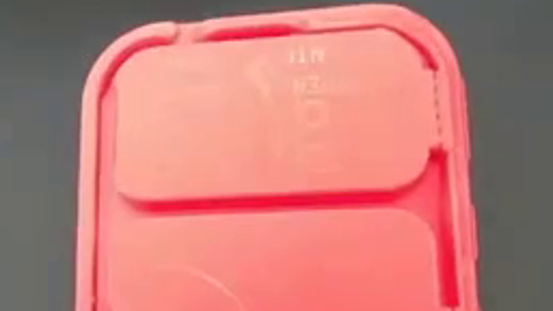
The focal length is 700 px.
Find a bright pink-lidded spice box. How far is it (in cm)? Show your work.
Pixel: (277, 279)
Opposite edges: (76, 285), (476, 285)
Span in pixels = 476 − 76 = 400 px
Real span ≈ 4.7 cm
Depth = focal length × real span / span in pixels = 700 × 4.7 / 400 = 8.2 cm
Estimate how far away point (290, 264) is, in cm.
8.1
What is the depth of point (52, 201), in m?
0.21
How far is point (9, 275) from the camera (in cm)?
20.2
